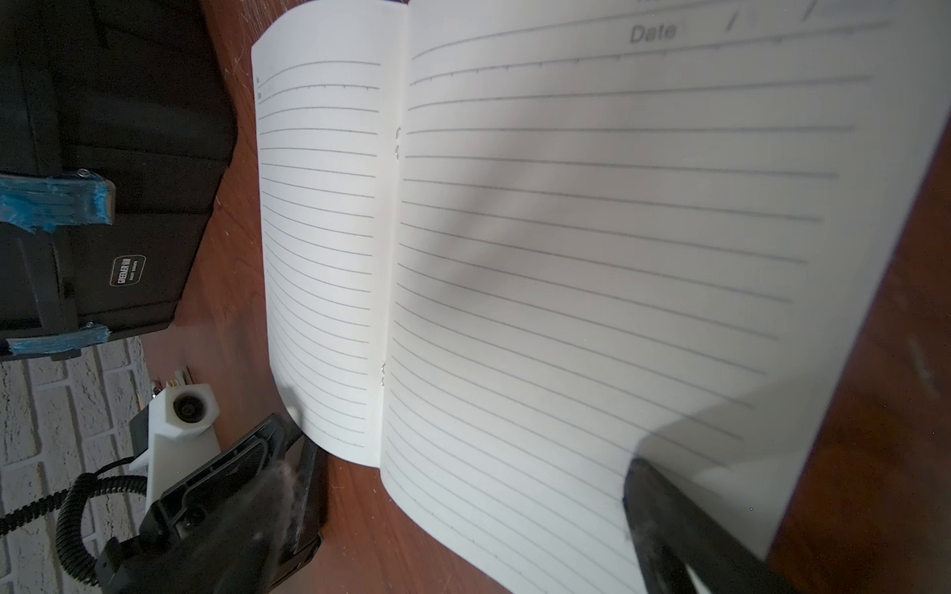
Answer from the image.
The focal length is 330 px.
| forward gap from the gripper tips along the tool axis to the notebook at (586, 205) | 32 millimetres. |
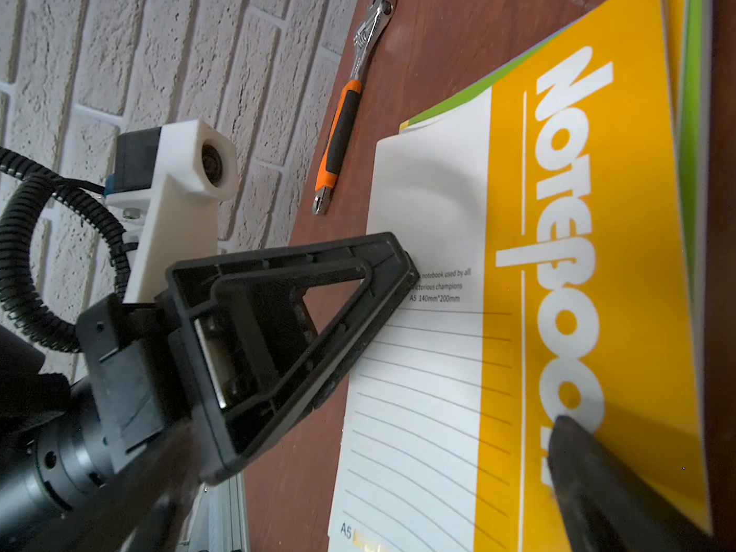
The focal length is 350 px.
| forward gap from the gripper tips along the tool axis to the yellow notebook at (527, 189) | 65 millimetres. |
